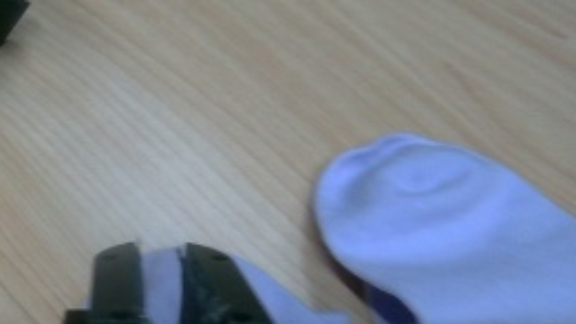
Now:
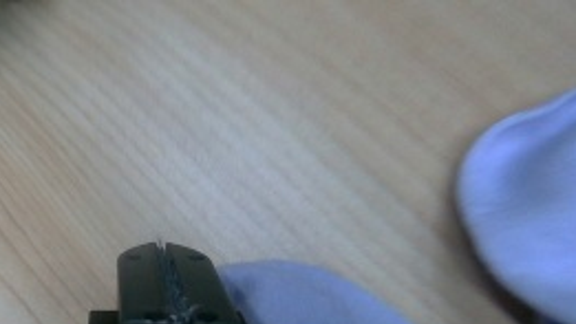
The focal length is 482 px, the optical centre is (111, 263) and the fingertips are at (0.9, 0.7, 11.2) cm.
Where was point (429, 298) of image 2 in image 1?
[296, 276]
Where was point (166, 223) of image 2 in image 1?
[109, 222]
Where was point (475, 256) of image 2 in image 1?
[322, 243]
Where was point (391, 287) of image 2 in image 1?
[271, 268]
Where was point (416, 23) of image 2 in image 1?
[291, 84]
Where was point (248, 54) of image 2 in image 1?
[172, 100]
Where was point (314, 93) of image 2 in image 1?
[220, 131]
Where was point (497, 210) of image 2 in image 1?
[337, 213]
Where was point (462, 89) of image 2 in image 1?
[321, 132]
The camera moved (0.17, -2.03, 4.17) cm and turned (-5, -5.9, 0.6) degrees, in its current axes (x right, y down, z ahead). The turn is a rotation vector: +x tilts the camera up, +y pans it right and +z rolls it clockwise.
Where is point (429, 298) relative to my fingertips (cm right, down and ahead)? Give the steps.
Same point in image 1: (296, 276)
Lens distortion: small
Without the rotation = (296, 276) rotated by (5, 5.9, -0.6) degrees = (356, 231)
Shift in x = 356 − 429 = -73 px
Pixels from centre = 356 − 111 = 245 px
Depth = (focal length × move right − pixels from centre × move ahead) ÷ shift = (482 × 0.17 − 245 × 4.17) ÷ (-73) = (81.94 − 1021.65) ÷ (-73) = -939.71 ÷ (-73) = 12.9 cm
Right of the camera = (x − centre x) × depth ÷ focal length = (429 − 111) × 12.9 ÷ 482 = 8.5 cm
Down from the camera = (y − centre y) × depth ÷ focal length = (298 − 263) × 12.9 ÷ 482 = 0.9 cm
From the fingertips = (right, down, depth) − fingertips = (8.5, 0.9, 12.9) − (0.9, 0.7, 11.2) = (7.6, 0.2, 1.7) cm
If I closed now, would that point be between the fingertips? no
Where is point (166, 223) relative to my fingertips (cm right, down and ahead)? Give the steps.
Same point in image 1: (109, 222)
Lens distortion: small
Without the rotation = (109, 222) rotated by (5, 5.9, -0.6) degrees = (158, 179)
Shift in y = 179 − 223 = -44 px
Pixels from centre = 179 − 263 = -84 px
Depth = (focal length × move down − pixels from centre × move ahead) ÷ shift = (482 × (-2.03) − (-84) × 4.17) ÷ (-44) = (-978.46 − (-350.28)) ÷ (-44) = -628.18 ÷ (-44) = 14.3 cm
Right of the camera = (x − centre x) × depth ÷ focal length = (166 − 111) × 14.3 ÷ 482 = 1.6 cm
Down from the camera = (y − centre y) × depth ÷ focal length = (223 − 263) × 14.3 ÷ 482 = -1.2 cm
From the fingertips = (right, down, depth) − fingertips = (1.6, -1.2, 14.3) − (0.9, 0.7, 11.2) = (0.7, -1.9, 3.1) cm
If I closed now, would that point be between the fingertips? no
